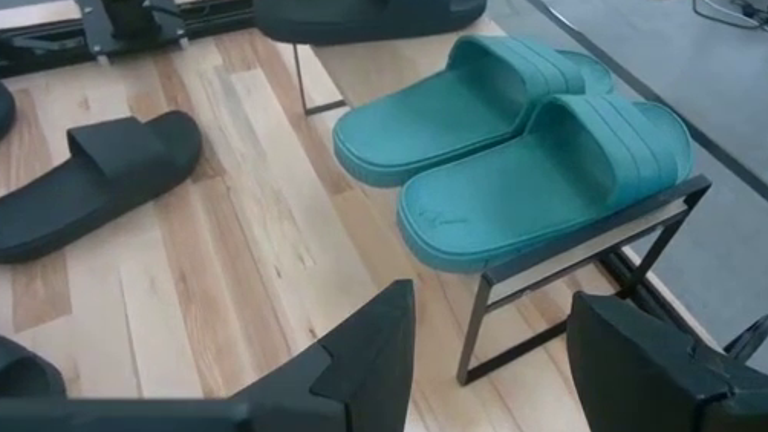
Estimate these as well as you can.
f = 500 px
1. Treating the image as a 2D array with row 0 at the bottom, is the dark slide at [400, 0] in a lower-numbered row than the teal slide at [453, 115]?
No.
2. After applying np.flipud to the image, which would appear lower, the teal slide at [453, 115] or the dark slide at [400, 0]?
The dark slide.
